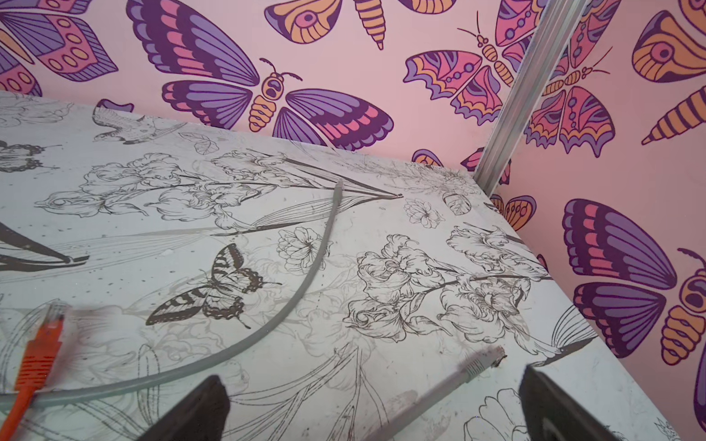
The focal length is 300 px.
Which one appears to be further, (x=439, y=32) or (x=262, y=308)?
(x=439, y=32)

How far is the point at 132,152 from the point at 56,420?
0.287 metres

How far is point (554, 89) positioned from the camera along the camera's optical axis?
44.3cm

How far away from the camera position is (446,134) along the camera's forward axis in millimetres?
526

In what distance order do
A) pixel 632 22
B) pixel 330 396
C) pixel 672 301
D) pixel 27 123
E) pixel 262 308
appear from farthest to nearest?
pixel 27 123 → pixel 632 22 → pixel 672 301 → pixel 262 308 → pixel 330 396

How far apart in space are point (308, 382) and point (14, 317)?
185mm

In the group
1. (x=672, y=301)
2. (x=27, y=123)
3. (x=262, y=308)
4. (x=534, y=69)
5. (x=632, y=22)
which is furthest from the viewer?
(x=534, y=69)

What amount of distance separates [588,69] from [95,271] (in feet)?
1.888

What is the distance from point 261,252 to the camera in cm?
29.0

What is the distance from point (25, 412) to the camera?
169 mm

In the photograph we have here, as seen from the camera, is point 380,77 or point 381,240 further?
point 380,77

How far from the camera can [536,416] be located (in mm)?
85

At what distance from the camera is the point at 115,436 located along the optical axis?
6.59 inches

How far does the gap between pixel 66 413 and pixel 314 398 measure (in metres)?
0.129

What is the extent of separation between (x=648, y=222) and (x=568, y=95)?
0.668 ft

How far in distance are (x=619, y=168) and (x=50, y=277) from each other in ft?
1.780

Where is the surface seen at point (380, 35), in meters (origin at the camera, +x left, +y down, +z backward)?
(-0.042, -0.251, -0.437)

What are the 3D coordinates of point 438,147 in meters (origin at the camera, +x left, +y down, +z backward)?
(-0.156, -0.123, -0.537)

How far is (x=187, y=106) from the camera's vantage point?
467 millimetres

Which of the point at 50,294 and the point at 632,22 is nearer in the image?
the point at 50,294

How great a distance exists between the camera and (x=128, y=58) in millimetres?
430

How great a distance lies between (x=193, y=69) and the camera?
1.452 feet

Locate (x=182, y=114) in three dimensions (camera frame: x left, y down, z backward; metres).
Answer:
(0.252, -0.149, -0.473)
